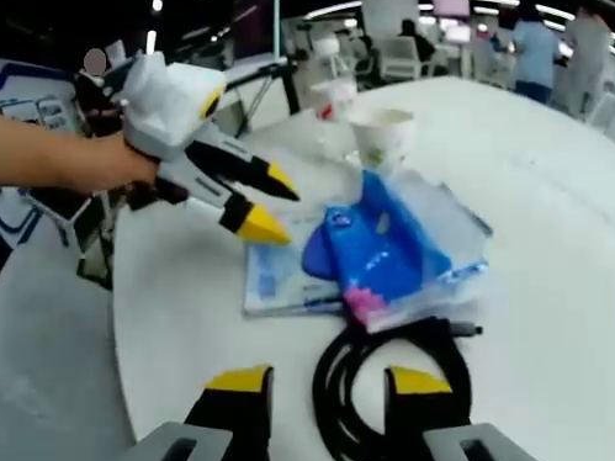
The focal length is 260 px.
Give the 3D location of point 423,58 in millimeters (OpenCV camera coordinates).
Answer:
(1324, -2100, 2402)

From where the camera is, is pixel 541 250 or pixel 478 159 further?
pixel 478 159

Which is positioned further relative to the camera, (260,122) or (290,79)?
(260,122)

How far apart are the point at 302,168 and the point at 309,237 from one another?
16.1cm

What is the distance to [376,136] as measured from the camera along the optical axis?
255 millimetres

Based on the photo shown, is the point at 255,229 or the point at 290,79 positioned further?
the point at 290,79

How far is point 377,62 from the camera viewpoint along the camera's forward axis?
111.45 inches

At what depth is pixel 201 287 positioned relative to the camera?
0.243 m

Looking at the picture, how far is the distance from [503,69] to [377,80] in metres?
1.936

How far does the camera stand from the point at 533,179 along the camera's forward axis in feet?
0.855

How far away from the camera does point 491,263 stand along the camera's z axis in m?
0.189

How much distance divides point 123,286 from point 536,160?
0.640 m

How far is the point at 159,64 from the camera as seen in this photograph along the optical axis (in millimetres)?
136

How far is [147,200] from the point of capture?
0.423 m

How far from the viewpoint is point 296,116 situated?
0.597 metres

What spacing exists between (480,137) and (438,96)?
0.959ft

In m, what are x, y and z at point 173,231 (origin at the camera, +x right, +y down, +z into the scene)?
(-0.190, -0.002, 0.335)

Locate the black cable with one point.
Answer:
(349, 409)
